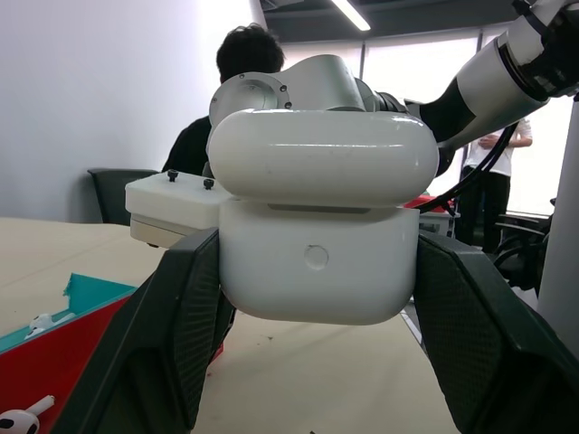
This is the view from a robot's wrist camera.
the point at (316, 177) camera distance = 0.08 m
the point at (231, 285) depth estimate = 0.09 m
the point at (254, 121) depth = 0.08 m
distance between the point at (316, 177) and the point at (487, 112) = 0.29 m
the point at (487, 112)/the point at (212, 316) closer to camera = The point at (212, 316)
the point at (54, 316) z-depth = 0.27 m
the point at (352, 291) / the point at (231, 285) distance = 0.03 m
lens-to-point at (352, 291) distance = 0.08 m
